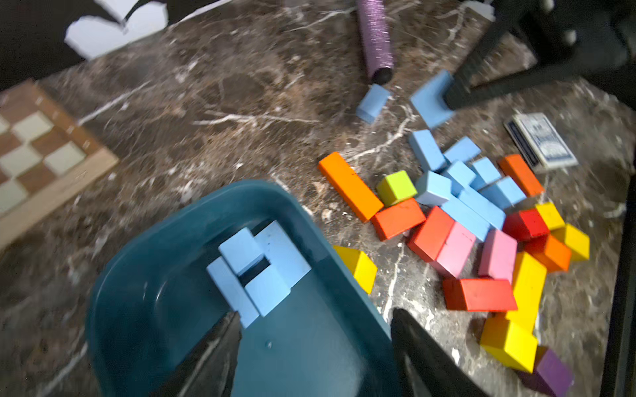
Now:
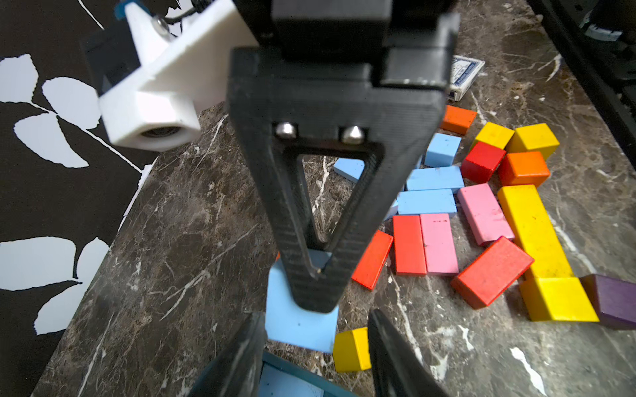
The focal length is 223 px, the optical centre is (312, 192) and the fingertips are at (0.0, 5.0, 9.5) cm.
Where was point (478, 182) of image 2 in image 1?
[512, 235]
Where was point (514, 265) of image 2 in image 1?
[502, 302]
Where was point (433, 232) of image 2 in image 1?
[456, 240]
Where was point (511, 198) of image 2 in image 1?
[525, 264]
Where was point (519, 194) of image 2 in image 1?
[532, 266]
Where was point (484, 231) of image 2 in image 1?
[492, 268]
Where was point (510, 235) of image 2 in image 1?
[510, 284]
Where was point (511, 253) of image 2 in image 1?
[507, 293]
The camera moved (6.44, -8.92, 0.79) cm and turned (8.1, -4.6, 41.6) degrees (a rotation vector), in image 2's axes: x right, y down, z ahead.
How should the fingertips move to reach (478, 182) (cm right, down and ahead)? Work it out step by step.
Same point in image 1: (512, 235)
Lens distortion: small
Corrected for the turn = (512, 235) rotated by (-8.1, 4.6, -41.6) degrees = (531, 108)
Parallax in y = 108 - 182 = -74 px
Pixels from centre = 108 - 192 = -84 px
Depth = (focal length × move down - pixels from centre × move ahead) / parallax = (223 × (-8.92) - (-84) × 0.79) / (-74) = (-1989.16 - (-66.36)) / (-74) = -1922.8 / (-74) = 26.0 cm
Right of the camera = (x - centre x) × depth / focal length = (478 - 312) × 26.0 / 223 = 19.4 cm
Down from the camera = (y - centre y) × depth / focal length = (182 - 192) × 26.0 / 223 = -1.2 cm
From the fingertips = (right, down, depth) - fingertips = (19.4, -1.2, 26.0) - (0.0, 5.0, 9.5) = (19.4, -6.2, 16.5) cm
Between the fingers? no
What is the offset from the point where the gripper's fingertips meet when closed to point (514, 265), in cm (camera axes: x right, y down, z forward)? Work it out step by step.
Same point in image 1: (502, 302)
Lens distortion: small
Corrected for the turn = (502, 302) rotated by (-8.1, 4.6, -41.6) degrees = (583, 166)
Parallax in y = 166 - 265 = -99 px
Pixels from centre = 166 - 192 = -26 px
Depth = (focal length × move down - pixels from centre × move ahead) / parallax = (223 × (-8.92) - (-26) × 0.79) / (-99) = (-1989.16 - (-20.54)) / (-99) = -1968.62 / (-99) = 19.9 cm
Right of the camera ≈ 18.1 cm
Down from the camera ≈ 6.1 cm
From the fingertips = (right, down, depth) - fingertips = (18.1, 6.1, 19.9) - (0.0, 5.0, 9.5) = (18.1, 1.1, 10.4) cm
Between the fingers? no
